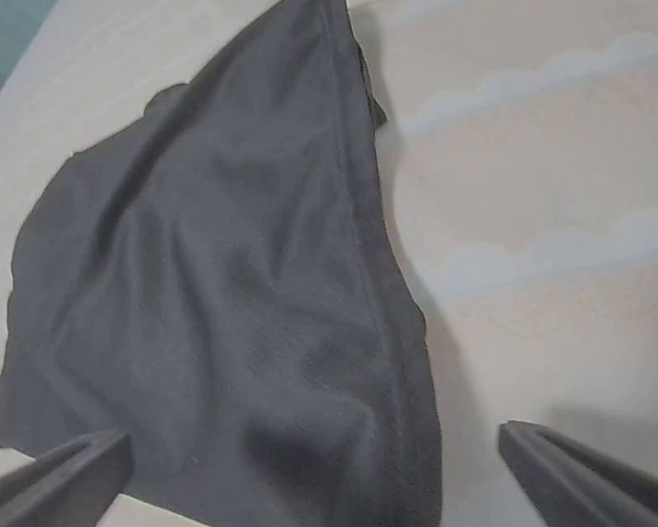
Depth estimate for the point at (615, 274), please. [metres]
It's roughly 0.120 m from the lens.
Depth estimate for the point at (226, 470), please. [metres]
It's roughly 0.140 m from the lens.
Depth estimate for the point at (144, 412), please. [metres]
It's roughly 0.169 m from the lens.
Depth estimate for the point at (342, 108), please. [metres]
It's roughly 0.172 m from the lens.
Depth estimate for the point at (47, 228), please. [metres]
It's roughly 0.272 m from the lens.
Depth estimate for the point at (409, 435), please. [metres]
It's roughly 0.121 m from the lens.
